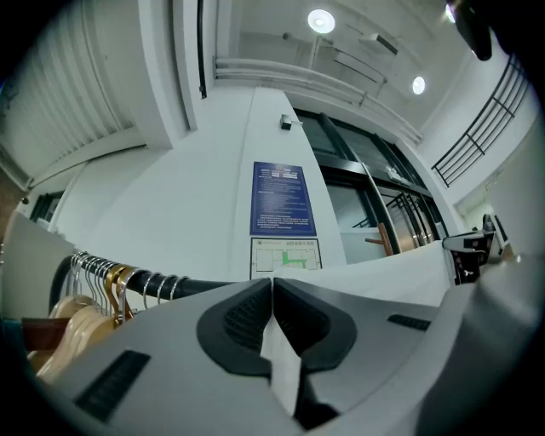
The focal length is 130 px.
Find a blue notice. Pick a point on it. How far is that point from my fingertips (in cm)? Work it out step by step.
Where the fingertips would meet: at (279, 275), depth ~ 11.0 cm
Blue notice: at (281, 202), depth ~ 62.1 cm
Ahead = object depth - fingertip depth = 62.1 - 11.0 = 51.1 cm
Right of the fingertips ~ 4.4 cm
Down from the fingertips ~ -12.0 cm
Distance = sqrt(ahead**2 + right**2 + down**2) = sqrt(51.1**2 + 4.4**2 + (-12.0)**2) = 52.7 cm
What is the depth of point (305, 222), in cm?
58.9
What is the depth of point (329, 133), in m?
2.066
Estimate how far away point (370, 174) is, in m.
1.354
